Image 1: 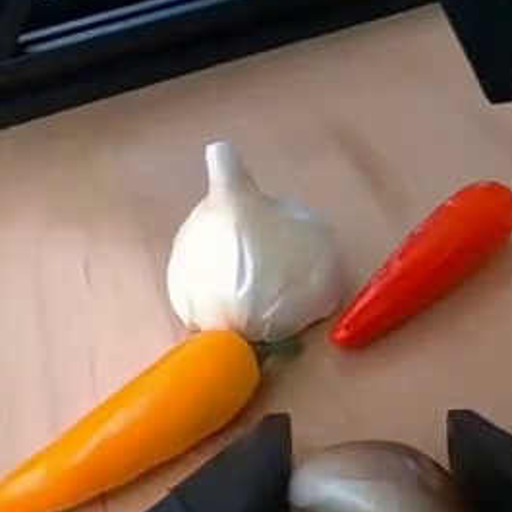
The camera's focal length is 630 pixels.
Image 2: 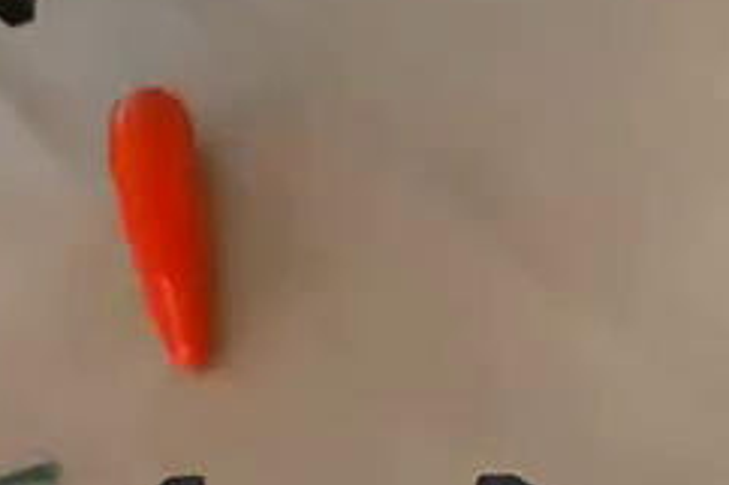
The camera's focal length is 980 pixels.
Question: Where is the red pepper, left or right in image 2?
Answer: left

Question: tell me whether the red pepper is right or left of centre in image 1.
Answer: right

